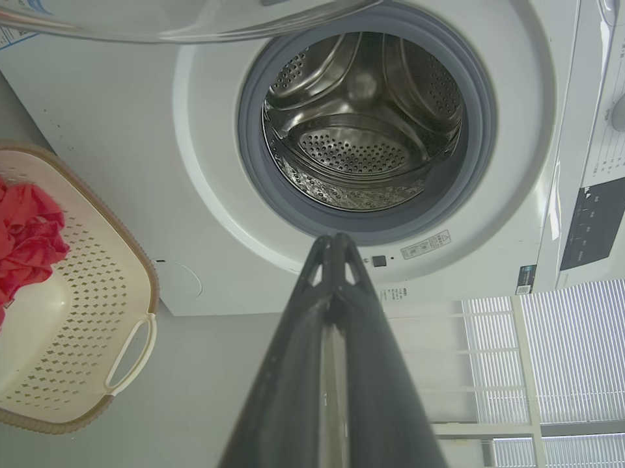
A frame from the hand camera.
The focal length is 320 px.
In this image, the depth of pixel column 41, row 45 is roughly 41.3 centimeters.
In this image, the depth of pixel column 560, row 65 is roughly 32.4 centimeters.
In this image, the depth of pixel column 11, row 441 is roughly 44.0 centimeters.
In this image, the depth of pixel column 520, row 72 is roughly 34.3 centimeters.
